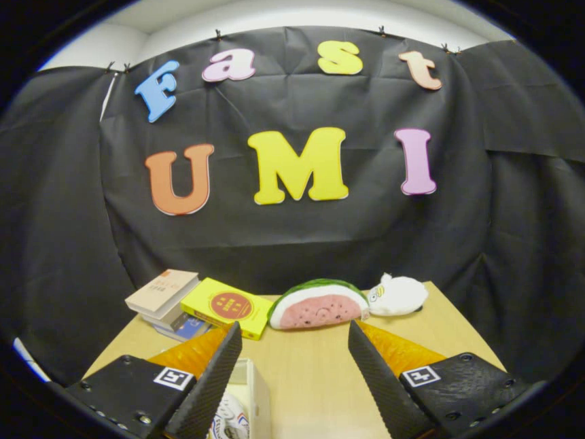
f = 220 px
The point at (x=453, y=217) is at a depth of 0.660 meters.
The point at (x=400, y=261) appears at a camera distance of 0.752 meters.
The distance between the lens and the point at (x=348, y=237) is 0.746 meters.
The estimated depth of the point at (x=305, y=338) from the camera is 0.425 meters.
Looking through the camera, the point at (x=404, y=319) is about 0.438 meters away.
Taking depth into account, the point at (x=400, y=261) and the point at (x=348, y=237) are 0.246 meters apart.
